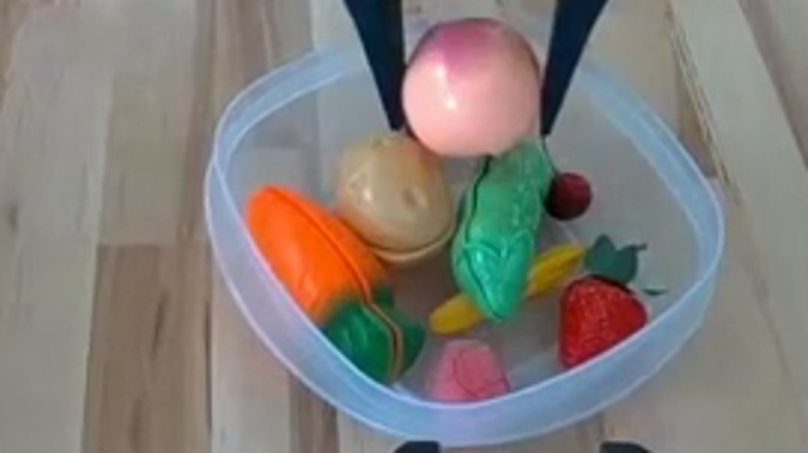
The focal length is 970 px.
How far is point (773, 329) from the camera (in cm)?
39.8
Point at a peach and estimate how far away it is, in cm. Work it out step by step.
Pixel: (472, 84)
Endpoints: (404, 87), (541, 87)
Span in the image = 541 - 404 = 137 px
Actual span ≈ 4.7 cm
Depth = focal length × actual span / span in the image = 970 × 4.7 / 137 = 33.3 cm
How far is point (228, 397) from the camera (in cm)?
34.9
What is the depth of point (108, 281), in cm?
36.8
